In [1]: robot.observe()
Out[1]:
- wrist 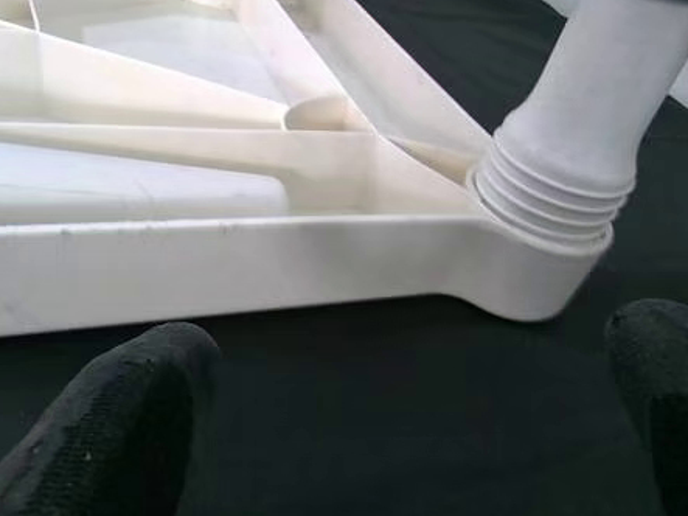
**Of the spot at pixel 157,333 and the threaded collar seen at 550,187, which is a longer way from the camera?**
threaded collar seen at 550,187

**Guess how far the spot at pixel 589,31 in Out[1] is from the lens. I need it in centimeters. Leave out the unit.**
17.8

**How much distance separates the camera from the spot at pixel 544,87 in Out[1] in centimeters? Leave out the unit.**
19.7

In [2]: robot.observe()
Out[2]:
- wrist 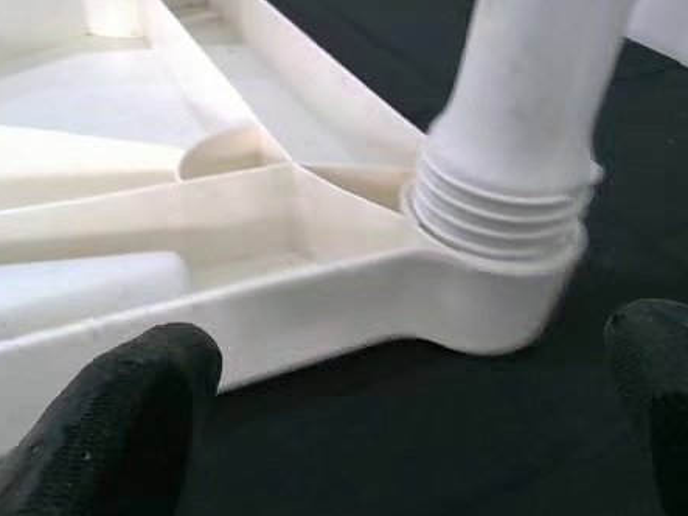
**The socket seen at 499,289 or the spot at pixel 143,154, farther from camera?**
spot at pixel 143,154

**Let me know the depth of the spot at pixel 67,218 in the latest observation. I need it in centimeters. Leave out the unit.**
19.1

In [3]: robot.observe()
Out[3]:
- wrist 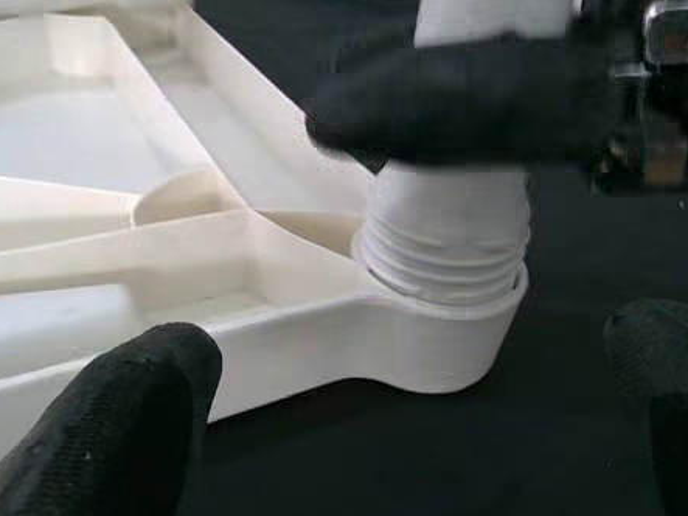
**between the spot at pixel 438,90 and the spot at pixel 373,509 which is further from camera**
spot at pixel 373,509

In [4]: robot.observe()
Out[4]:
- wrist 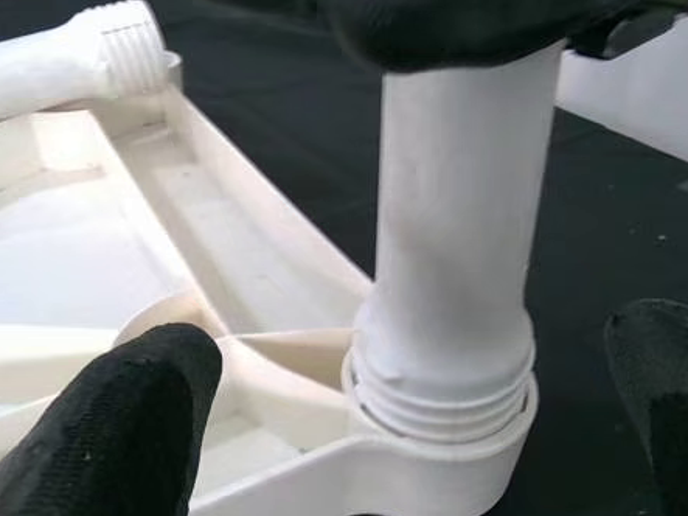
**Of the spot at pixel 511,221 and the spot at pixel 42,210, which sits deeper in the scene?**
spot at pixel 42,210

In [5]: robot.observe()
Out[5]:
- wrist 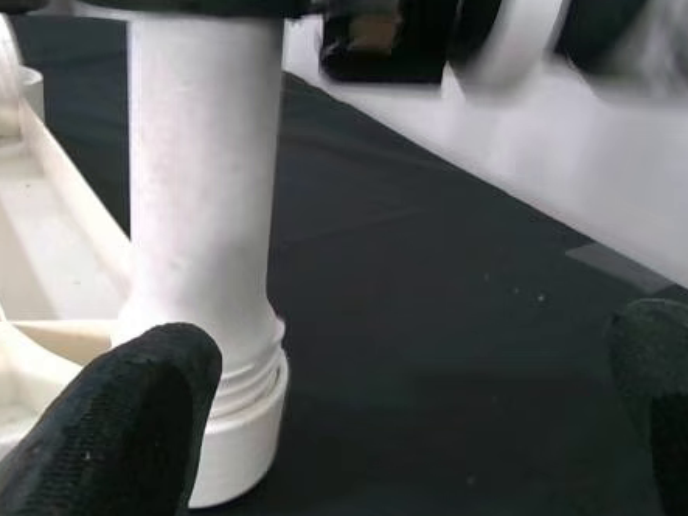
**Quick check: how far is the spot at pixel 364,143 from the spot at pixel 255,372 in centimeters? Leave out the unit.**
36.2

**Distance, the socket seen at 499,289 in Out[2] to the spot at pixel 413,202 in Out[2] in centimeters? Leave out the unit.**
3.6

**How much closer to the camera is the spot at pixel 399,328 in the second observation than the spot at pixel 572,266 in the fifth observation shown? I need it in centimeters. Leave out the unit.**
18.6

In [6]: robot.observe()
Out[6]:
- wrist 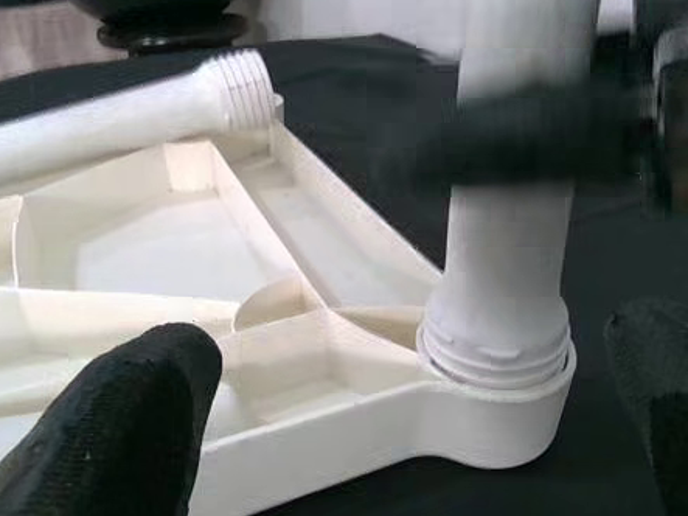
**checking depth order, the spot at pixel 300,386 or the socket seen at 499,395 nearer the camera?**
socket seen at 499,395

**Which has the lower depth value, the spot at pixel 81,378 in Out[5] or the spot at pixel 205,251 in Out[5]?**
spot at pixel 81,378 in Out[5]

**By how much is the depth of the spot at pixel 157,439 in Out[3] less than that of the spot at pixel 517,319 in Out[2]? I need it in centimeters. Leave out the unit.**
11.9

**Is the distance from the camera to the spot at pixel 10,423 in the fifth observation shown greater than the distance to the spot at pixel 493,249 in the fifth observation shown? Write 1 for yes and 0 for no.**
0

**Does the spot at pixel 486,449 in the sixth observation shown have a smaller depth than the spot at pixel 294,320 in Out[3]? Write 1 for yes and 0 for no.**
0

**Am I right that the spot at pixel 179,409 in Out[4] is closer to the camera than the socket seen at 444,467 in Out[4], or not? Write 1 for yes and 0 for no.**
1

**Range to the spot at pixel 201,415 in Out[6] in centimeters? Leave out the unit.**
9.2

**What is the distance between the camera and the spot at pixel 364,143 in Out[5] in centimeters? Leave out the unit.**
52.4

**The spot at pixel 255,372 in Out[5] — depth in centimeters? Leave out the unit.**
18.8

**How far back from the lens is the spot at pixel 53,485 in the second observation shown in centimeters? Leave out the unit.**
6.1

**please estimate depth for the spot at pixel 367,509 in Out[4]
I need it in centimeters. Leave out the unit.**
19.5

